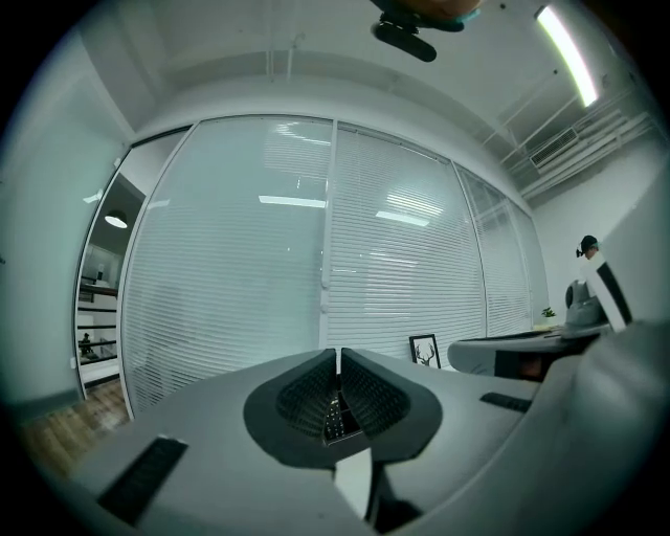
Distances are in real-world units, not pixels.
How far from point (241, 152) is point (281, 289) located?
896mm

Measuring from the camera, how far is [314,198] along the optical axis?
0.771 metres

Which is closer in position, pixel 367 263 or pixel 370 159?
pixel 367 263

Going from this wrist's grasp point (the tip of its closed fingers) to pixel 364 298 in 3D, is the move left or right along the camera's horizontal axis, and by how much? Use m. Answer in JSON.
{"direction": "right", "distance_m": 0.118}

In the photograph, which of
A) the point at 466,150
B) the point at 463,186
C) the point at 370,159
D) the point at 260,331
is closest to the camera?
the point at 260,331

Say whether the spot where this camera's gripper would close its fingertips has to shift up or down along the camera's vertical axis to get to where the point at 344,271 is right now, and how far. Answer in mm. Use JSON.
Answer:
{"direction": "up", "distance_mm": 39}

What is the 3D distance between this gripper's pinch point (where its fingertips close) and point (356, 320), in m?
0.600

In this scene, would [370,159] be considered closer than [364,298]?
No

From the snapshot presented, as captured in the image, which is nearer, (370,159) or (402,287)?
(402,287)

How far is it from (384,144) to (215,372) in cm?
173.2

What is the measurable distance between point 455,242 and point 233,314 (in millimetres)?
1333

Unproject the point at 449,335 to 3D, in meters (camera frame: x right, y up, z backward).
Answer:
(0.646, -0.386, -0.757)

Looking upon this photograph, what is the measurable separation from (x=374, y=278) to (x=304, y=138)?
1.007 metres

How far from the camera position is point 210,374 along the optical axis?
500 millimetres

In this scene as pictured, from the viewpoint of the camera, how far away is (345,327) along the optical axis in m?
0.663

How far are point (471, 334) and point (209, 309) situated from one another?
145.2cm

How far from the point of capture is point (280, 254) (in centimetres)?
67.7

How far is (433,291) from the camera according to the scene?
2.604 feet

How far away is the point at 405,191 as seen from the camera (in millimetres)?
916

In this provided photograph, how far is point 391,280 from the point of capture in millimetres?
755

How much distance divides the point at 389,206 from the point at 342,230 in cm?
34.2

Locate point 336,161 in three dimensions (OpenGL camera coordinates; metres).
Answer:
(-0.004, 0.657, -0.862)

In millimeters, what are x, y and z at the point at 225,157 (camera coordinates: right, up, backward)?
(-688, 687, -734)

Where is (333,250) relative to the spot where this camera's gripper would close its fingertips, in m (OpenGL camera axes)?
(-0.025, 0.136, -0.618)

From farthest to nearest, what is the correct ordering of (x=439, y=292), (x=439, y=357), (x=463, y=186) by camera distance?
(x=463, y=186), (x=439, y=292), (x=439, y=357)

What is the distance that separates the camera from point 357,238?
0.767m

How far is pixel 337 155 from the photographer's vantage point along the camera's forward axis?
0.877 m
